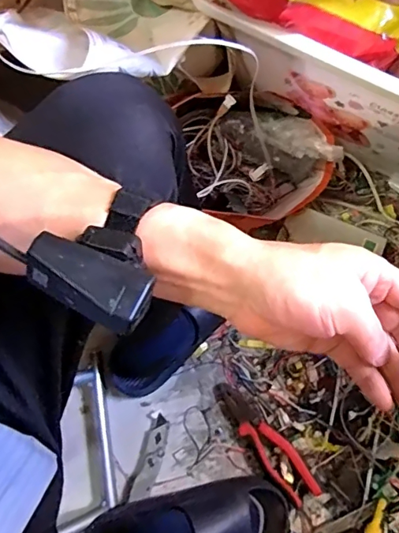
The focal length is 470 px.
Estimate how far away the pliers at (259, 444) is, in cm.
68.5
